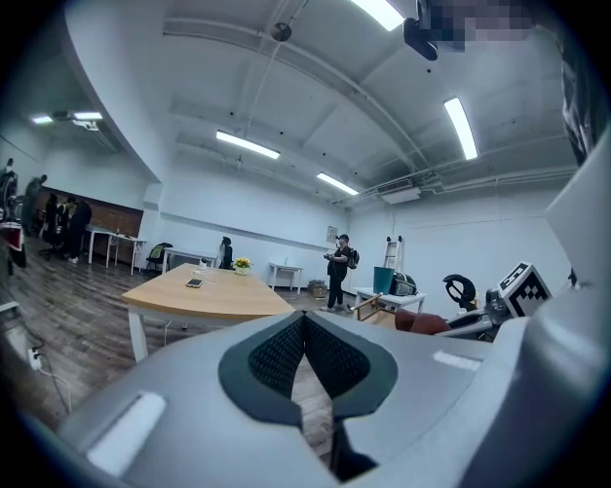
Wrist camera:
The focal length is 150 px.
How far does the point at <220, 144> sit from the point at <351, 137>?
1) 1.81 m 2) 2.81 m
2

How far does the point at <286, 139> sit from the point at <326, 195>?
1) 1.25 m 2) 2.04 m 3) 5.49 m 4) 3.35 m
2

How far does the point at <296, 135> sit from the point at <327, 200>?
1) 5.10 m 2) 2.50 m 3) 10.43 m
2

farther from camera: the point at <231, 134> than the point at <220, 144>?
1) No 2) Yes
1

